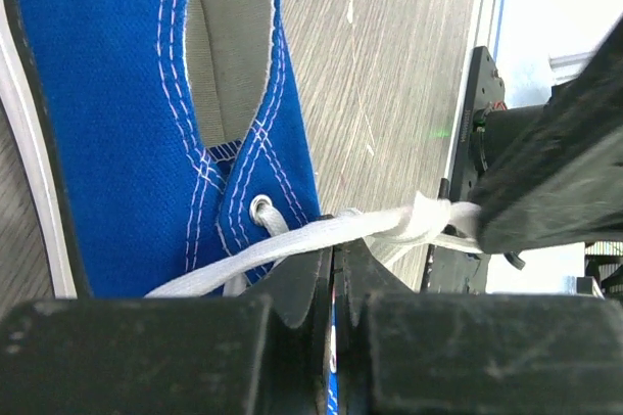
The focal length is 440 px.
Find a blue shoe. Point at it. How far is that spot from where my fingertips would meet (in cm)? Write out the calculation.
Where the fingertips would meet: at (329, 225), depth ≈ 14.9 cm
Blue shoe: at (133, 37), depth ≈ 10.1 cm
Forward = object depth - fingertip depth = 10.1 - 14.9 = -4.8 cm
Right of the fingertips ≈ -4.4 cm
Down from the fingertips ≈ -4.9 cm
Total distance = √(forward² + right² + down²) = √((-4.8)² + (-4.4)² + (-4.9)²) = 8.1 cm
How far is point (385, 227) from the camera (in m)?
0.117
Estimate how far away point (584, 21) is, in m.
0.632
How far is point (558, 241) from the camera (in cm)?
10.6
